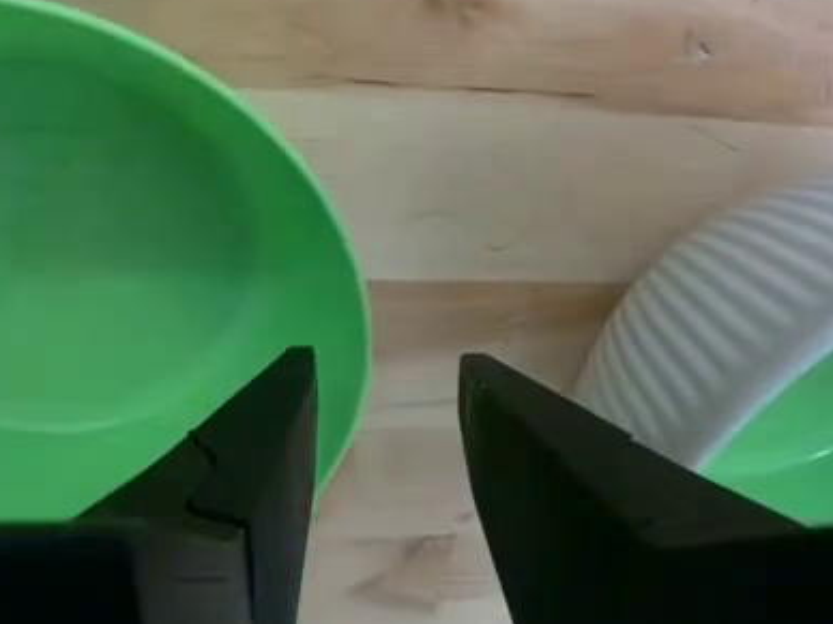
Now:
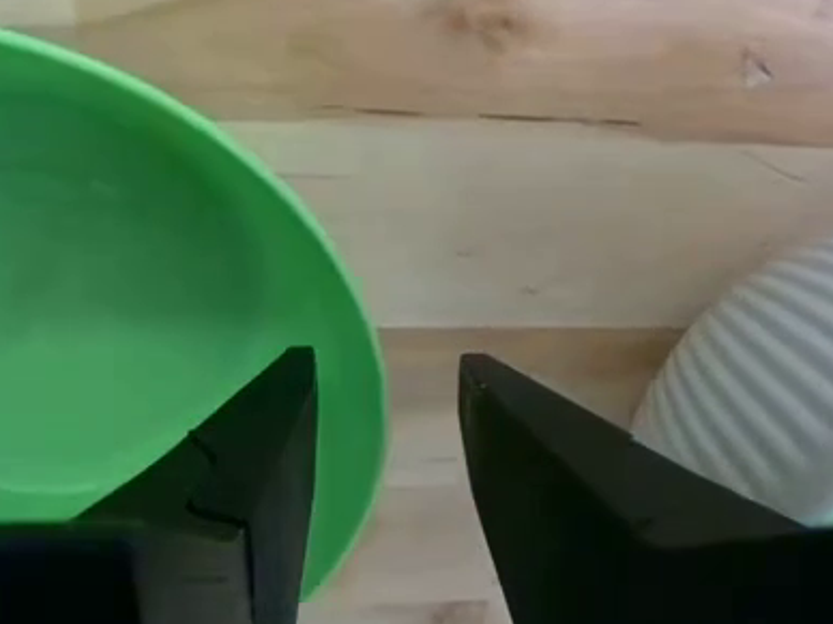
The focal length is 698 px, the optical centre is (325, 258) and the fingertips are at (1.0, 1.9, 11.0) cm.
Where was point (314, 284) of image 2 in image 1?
[310, 241]
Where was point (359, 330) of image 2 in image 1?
[351, 286]
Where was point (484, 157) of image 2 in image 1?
[457, 125]
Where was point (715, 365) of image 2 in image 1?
[662, 319]
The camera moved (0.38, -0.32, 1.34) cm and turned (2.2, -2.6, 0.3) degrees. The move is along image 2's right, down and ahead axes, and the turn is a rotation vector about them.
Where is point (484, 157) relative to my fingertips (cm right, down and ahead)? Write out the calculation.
In image 1: (457, 125)
Lens distortion: small
With the camera's turn undone = (457, 125) rotated by (-2.2, 2.6, -0.3) degrees = (488, 151)
Disparity in y = 151 − 157 = -6 px, too small to triangulate
Estimated depth ≈ 12.9 cm
Right of the camera = (x − centre x) × depth / focal length = (484 − 325) × 12.9 / 698 = 2.9 cm
Down from the camera = (y − centre y) × depth / focal length = (157 − 258) × 12.9 / 698 = -1.9 cm
Offset = (right, down, depth) − fingertips = (2.9, -1.9, 12.9) − (1.0, 1.9, 11.0) = (1.9, -3.8, 1.9) cm
Would the fingertips close on that exact spot? no
